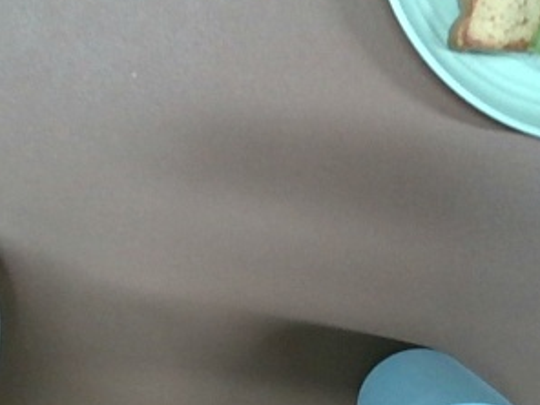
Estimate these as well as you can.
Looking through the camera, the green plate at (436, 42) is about 0.29 m away.
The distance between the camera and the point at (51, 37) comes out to 0.30 m.
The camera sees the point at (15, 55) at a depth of 0.30 m.
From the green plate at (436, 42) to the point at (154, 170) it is 0.13 m.
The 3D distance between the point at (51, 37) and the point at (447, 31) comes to 0.17 m.
